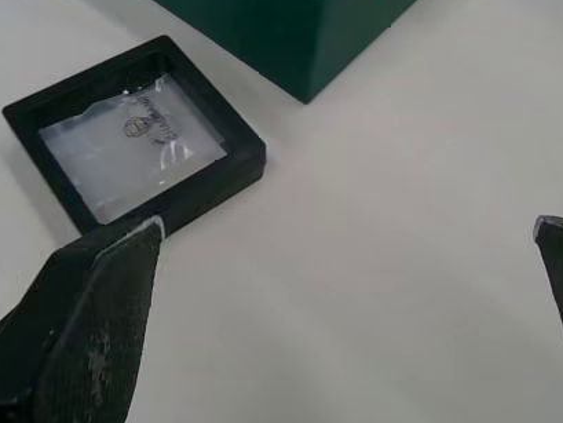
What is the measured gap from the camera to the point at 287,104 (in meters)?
0.219

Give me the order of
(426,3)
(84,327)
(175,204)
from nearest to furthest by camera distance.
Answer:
(84,327) < (175,204) < (426,3)

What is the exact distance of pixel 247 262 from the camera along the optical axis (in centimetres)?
18.7

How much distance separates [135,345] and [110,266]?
17 mm

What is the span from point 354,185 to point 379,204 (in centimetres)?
1.2

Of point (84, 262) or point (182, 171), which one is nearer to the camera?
point (84, 262)

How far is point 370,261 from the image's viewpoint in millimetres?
190

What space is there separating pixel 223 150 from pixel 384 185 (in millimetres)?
62

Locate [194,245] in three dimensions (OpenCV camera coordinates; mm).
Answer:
(-30, 12, 189)

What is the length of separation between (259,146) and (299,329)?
6.3cm

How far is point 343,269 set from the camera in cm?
18.8

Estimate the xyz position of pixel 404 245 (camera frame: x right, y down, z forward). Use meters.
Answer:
(0.044, 0.012, 0.193)

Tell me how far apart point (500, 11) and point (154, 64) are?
0.171 metres

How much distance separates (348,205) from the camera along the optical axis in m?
0.200

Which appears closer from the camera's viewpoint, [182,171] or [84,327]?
[84,327]

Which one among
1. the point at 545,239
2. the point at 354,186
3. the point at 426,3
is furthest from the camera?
the point at 426,3

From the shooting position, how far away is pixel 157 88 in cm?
20.8

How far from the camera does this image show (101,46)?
0.739ft

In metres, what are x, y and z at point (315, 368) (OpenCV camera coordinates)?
(0.011, 0.049, 0.172)

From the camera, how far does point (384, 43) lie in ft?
0.788

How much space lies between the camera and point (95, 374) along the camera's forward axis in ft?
0.230

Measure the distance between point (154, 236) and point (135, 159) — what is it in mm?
109
